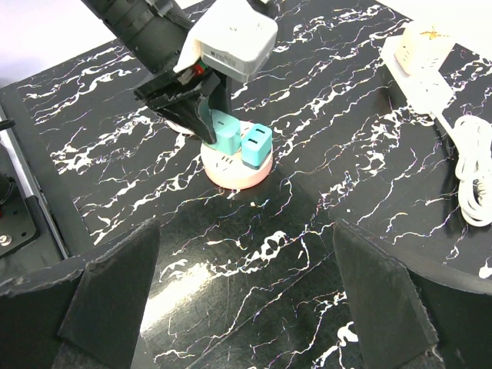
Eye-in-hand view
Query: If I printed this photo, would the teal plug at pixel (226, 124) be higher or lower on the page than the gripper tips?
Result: higher
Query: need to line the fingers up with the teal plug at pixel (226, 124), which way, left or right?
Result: left
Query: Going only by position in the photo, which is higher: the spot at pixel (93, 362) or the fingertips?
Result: the fingertips
